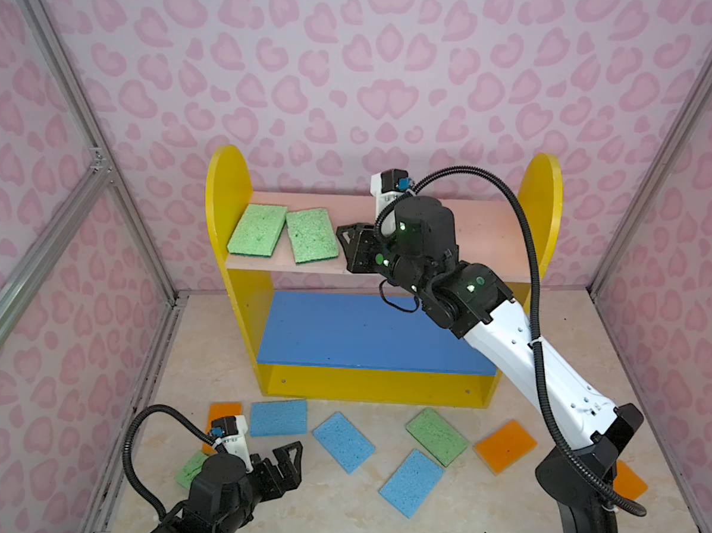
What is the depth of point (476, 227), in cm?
77.0
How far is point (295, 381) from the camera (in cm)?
103.6
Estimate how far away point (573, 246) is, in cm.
115.9
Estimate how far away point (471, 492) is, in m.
0.882
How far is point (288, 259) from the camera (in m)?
0.711
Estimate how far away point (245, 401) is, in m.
1.000
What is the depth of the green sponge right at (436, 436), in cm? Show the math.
Opposite edges: (415, 415), (458, 457)
Actual span ≈ 12.2 cm
Span in pixels = √((458 − 415)² + (457 − 415)²) = 60 px
Focal length ≈ 450 px
Distance = focal length × actual span ÷ span in pixels = 450 × 12.2 ÷ 60 = 91.5 cm
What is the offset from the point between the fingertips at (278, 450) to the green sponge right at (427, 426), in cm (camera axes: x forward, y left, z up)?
16.6, -28.8, 0.5
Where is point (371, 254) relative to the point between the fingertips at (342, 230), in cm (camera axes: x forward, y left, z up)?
-8.8, -4.3, -5.2
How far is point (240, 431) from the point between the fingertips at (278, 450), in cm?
11.2
